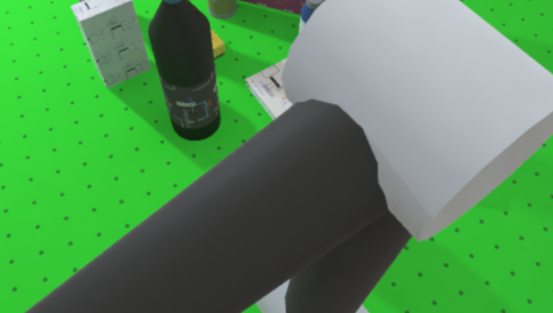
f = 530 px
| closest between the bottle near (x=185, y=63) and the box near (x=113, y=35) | bottle |
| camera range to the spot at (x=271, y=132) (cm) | 28 |
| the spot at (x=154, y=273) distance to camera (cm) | 27 |
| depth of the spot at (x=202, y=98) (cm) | 82 |
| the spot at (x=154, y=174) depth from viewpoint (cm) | 88 |
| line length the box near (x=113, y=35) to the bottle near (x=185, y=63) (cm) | 21 |
